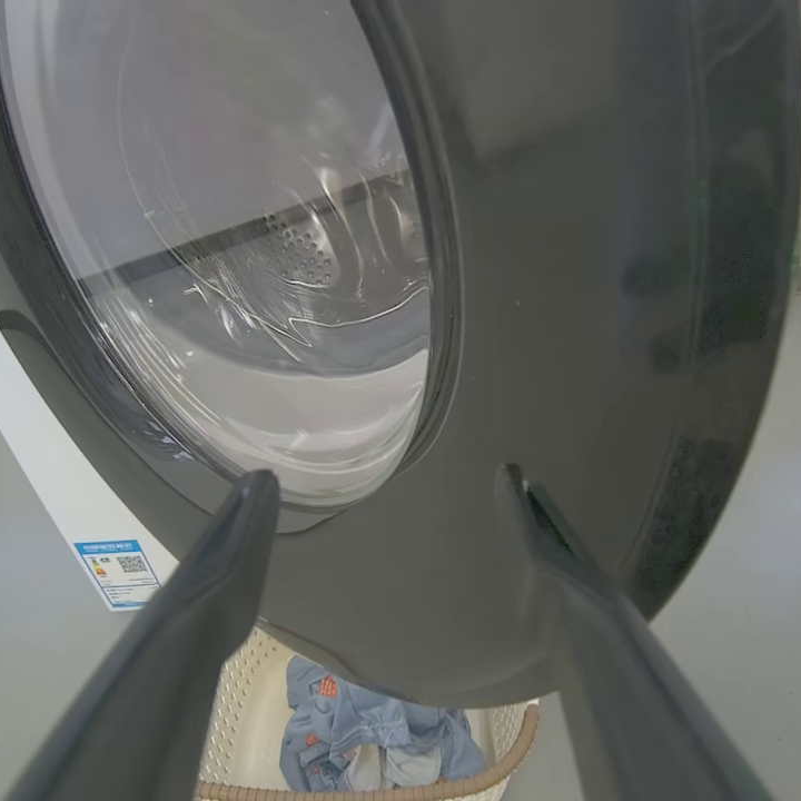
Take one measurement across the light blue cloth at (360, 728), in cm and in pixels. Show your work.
True size ~ 15.0 cm
Edges: (287, 723), (472, 738)
Size in the image = sqrt((472 - 287)**2 + (738 - 723)**2) = 186 px
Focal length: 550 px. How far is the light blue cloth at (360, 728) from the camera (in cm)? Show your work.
Distance = focal length * true size / size in the image = 550 * 15.0 / 186 = 44.4 cm
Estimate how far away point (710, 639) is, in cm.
55.0
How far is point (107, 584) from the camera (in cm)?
57.1
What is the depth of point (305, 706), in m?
0.430
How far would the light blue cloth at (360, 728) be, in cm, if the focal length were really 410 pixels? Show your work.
Distance = focal length * true size / size in the image = 410 * 15.0 / 186 = 33.1 cm
